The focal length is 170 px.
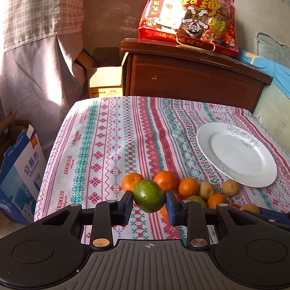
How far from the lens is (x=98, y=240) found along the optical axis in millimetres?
60

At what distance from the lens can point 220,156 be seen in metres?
0.310

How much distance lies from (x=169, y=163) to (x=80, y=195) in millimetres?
159

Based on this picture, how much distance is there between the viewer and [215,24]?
47.3 centimetres

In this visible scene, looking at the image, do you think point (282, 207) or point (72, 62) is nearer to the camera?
point (282, 207)

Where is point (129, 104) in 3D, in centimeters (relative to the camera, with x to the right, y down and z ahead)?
(-4.1, -10.4, 42.4)

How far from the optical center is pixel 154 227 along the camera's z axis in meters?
0.194

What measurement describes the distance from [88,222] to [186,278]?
0.226ft

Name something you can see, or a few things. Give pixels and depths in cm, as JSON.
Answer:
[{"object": "green fruit", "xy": [149, 196], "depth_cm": 13.5}, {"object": "white plate", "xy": [259, 178], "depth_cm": 26.4}]

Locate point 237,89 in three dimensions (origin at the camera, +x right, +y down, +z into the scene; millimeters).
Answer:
(298, -185, 461)

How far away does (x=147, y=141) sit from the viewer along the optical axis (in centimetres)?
32.7

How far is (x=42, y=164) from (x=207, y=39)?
2.537 feet

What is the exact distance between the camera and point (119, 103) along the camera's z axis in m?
0.420

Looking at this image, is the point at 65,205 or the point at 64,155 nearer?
the point at 65,205

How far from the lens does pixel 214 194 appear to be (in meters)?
0.215

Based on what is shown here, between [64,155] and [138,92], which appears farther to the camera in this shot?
[138,92]

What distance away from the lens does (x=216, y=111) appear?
0.474 m

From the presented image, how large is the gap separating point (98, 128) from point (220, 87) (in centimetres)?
37.8
